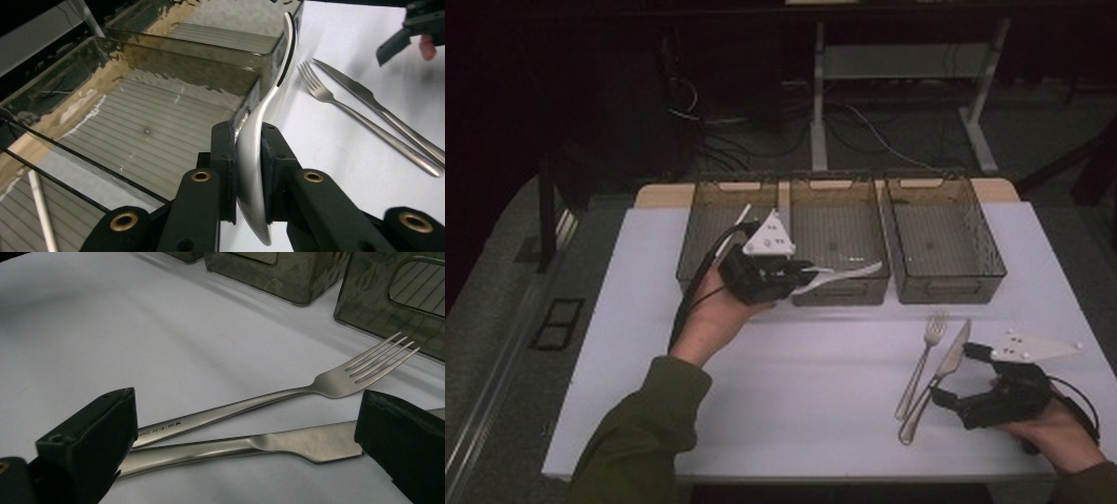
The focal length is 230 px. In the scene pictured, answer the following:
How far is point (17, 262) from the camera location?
40.8cm

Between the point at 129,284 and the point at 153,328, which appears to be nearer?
the point at 153,328

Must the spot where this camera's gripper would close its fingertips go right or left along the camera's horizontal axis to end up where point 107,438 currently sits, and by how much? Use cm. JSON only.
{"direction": "left", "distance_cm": 4.4}

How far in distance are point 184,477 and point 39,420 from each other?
12.6cm

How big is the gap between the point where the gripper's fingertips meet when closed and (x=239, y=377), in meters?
0.06

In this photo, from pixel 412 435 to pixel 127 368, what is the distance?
189 mm

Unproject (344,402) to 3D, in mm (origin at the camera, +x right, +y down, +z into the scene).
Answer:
(80, 16, 147)

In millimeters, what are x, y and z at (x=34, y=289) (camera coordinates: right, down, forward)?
(-269, -127, 325)

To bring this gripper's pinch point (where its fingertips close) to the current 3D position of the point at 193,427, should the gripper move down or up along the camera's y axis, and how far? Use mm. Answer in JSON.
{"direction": "down", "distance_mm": 25}

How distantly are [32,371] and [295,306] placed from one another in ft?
0.84

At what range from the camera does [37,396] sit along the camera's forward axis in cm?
18.8

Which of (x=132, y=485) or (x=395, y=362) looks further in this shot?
(x=395, y=362)

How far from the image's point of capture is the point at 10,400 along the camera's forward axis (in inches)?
7.45

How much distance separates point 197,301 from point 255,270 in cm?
6.8

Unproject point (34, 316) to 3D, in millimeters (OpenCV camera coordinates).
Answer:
(-229, -74, 275)

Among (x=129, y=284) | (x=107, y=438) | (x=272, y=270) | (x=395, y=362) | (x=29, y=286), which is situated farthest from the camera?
(x=29, y=286)

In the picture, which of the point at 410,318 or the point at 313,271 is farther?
the point at 313,271

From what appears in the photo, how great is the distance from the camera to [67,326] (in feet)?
0.82

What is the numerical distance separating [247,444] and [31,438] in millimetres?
155

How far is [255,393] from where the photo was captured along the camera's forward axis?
0.16m

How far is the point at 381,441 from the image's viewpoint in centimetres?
7.5

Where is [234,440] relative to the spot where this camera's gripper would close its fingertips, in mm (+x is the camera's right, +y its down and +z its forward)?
(-1, 31, 25)

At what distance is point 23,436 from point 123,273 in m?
0.24

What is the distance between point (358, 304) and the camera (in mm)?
179

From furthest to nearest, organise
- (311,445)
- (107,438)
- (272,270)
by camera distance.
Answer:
(272,270), (311,445), (107,438)

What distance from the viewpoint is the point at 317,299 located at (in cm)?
22.2

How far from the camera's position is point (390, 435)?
0.07 metres
